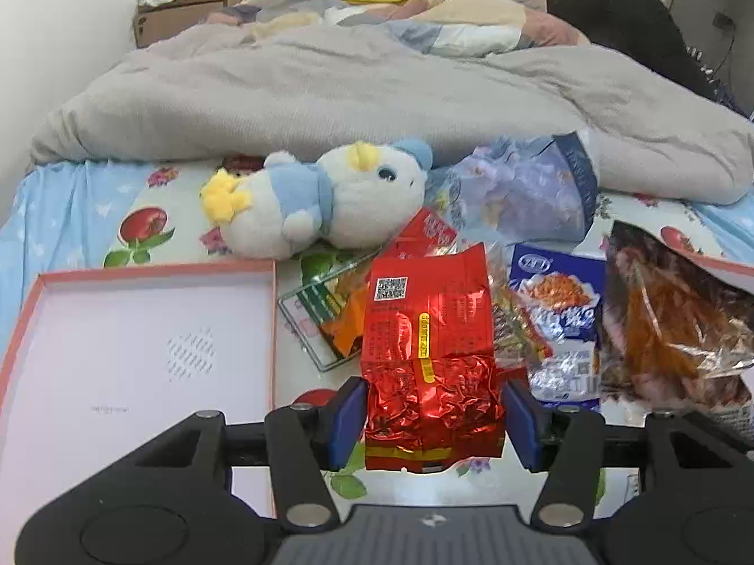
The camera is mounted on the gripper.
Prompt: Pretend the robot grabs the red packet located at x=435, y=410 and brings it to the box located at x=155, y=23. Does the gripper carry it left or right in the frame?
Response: left

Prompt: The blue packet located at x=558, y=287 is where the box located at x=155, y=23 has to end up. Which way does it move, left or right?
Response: right

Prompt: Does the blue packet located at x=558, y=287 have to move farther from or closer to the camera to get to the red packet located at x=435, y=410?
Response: closer

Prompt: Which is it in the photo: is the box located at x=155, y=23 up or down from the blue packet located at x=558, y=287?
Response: up

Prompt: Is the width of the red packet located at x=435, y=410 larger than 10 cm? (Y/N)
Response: N

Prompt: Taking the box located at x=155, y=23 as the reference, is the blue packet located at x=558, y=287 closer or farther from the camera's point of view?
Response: closer

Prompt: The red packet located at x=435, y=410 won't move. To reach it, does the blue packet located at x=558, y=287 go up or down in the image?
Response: down

